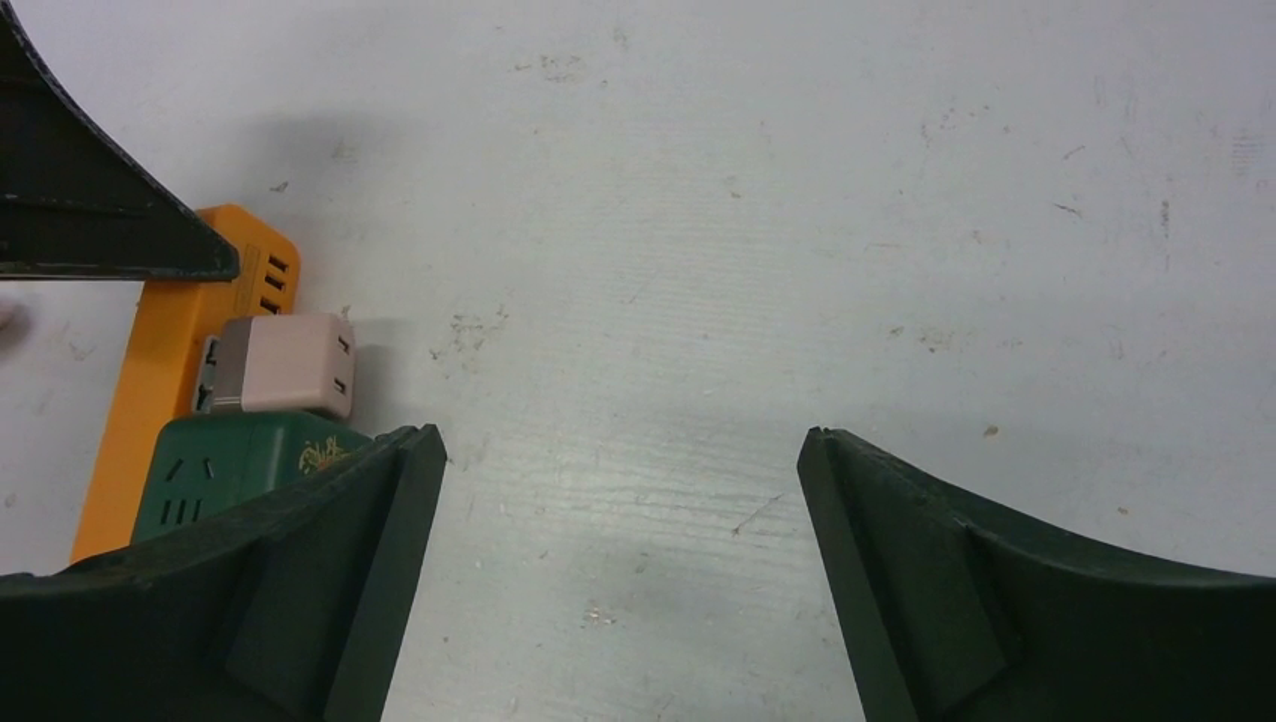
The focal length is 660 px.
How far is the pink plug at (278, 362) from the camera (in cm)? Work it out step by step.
Physical span ≈ 5.1 cm
Edge pixels: (215, 359), (353, 367)
Apparent span = √((353 - 215)² + (367 - 359)²) = 138 px
Distance from the camera = focal length · physical span / apparent span = 660 · 5.1 / 138 = 24.4 cm
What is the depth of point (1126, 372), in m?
0.213
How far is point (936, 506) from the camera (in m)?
0.093
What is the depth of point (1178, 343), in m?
0.212
